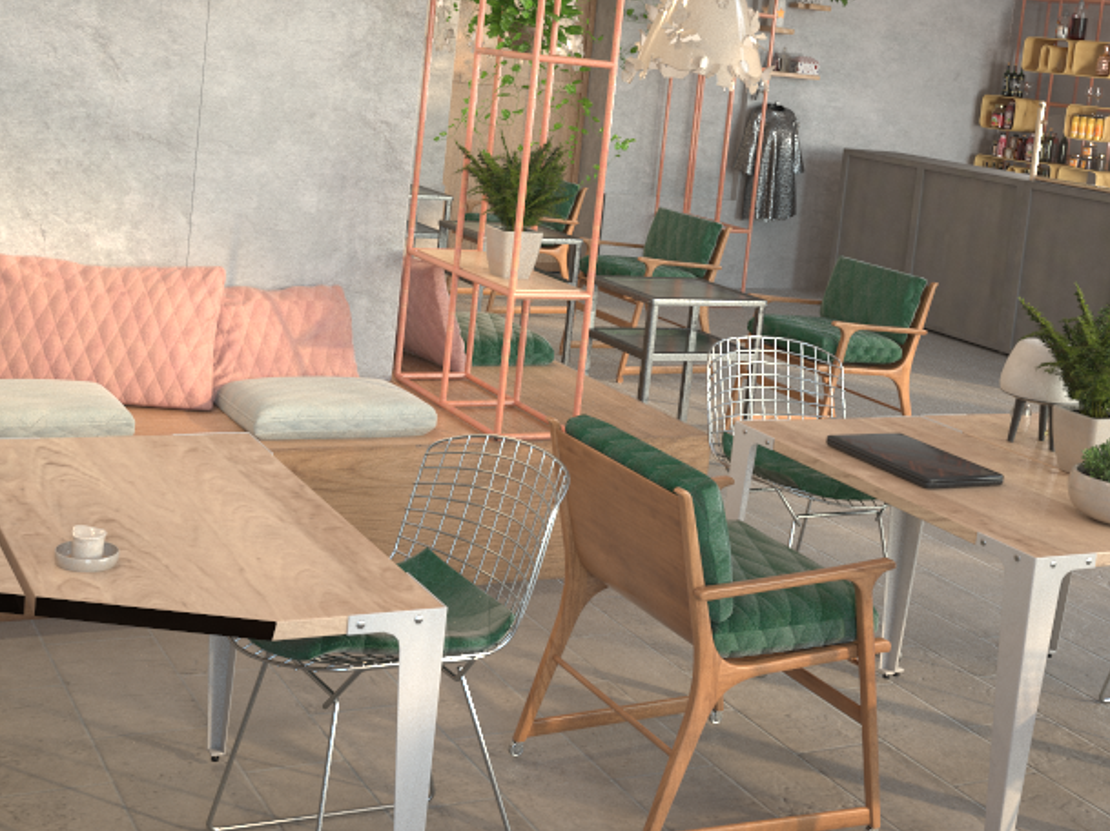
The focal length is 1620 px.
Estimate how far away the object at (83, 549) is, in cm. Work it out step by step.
Edges: (56, 549), (118, 549)
True span ~ 11.4 cm
Span in pixels = 118 - 56 = 62 px
Depth = focal length * true span / span in pixels = 1620 * 11.4 / 62 = 297.9 cm
